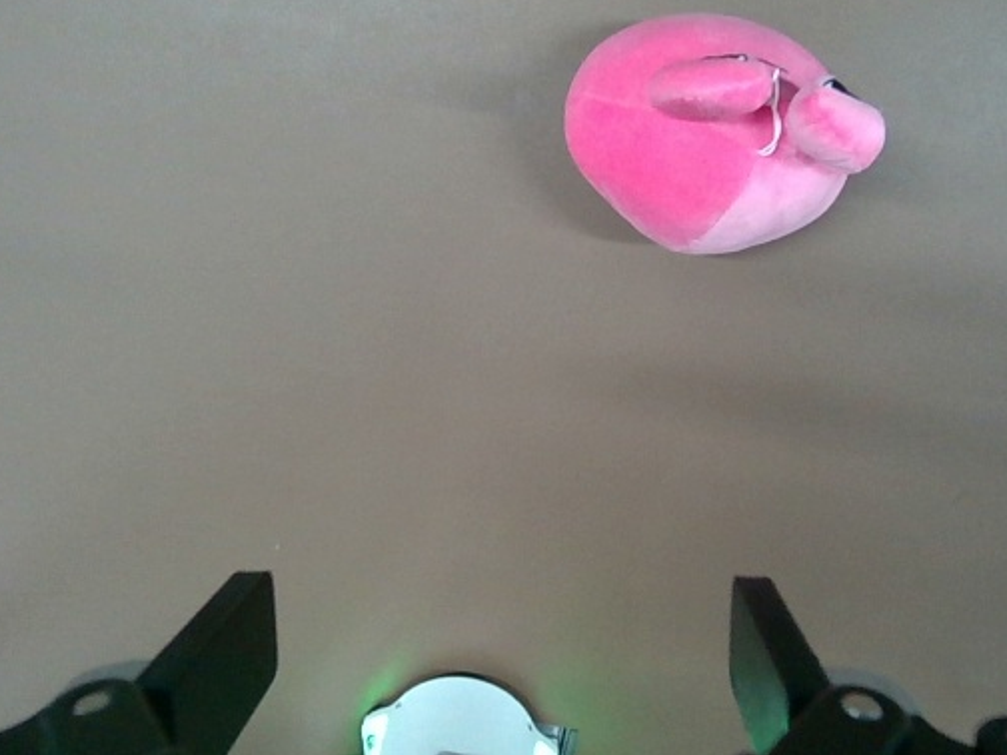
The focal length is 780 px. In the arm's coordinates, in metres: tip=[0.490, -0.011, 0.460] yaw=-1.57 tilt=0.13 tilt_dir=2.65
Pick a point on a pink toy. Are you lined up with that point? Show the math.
Pink toy: at (714, 132)
Going straight down, the gripper lands at: (575, 297)
Offset right in the picture ≈ 0.082 m
Offset up in the picture ≈ 0.113 m
Picture right, in the arm's axes = (cos(yaw), sin(yaw)) = (cos(-1.57), sin(-1.57)) = (0.001, -1.000)
Picture up, in the arm's axes = (-sin(yaw), cos(yaw)) = (1.000, 0.001)
Move = offset right × picture right + offset up × picture up = 0.082 × (0.001, -1.000) + 0.113 × (1.000, 0.001) = (0.113, -0.082) m
Target = tip + move = (0.490, -0.011) + (0.113, -0.082) = (0.603, -0.093) m
Length of the move = √(0.113² + (-0.082)²) = 0.140 m
Lined up (within 0.02 m)? 0.140 ≥ 0.02, so no
